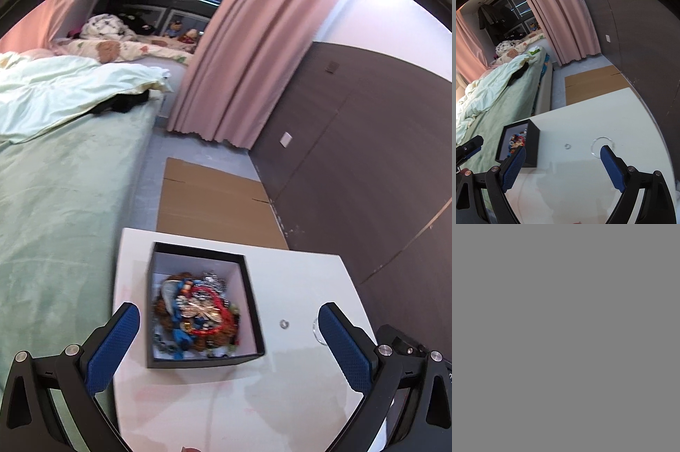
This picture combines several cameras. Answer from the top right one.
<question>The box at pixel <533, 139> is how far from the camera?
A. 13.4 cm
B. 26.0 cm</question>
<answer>B</answer>
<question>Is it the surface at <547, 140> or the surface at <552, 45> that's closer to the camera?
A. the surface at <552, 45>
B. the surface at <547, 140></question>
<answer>B</answer>
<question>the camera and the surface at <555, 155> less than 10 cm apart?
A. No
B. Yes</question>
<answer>A</answer>
